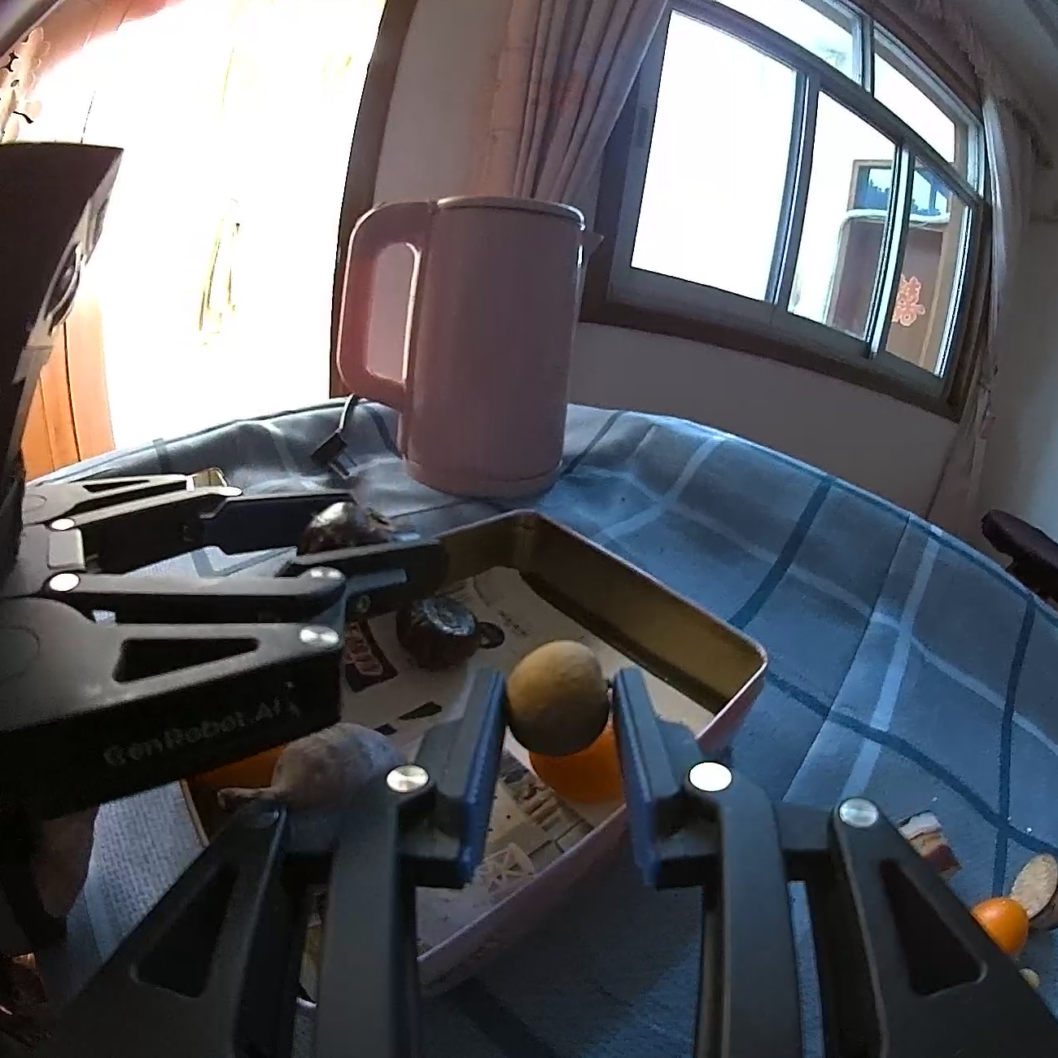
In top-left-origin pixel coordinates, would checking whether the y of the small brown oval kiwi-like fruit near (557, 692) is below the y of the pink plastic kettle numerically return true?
No.
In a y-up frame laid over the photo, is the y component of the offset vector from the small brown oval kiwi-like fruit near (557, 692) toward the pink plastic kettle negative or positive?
Positive.
